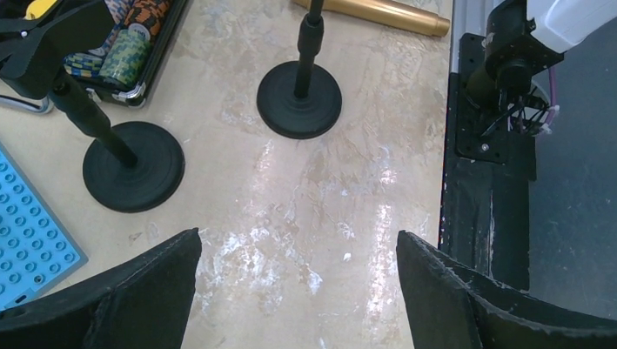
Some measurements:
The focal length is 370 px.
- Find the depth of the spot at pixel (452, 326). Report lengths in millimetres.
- The camera is 88 mm from the spot at pixel (452, 326).
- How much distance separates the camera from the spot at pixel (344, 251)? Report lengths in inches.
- About 17.1 in.
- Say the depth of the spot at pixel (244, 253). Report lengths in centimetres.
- 42.3 cm or so.
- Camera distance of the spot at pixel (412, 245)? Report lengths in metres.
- Estimated at 0.123 m.
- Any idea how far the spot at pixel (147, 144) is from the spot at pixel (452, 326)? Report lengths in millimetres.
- They're about 419 mm apart.
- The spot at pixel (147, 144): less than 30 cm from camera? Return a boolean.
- False
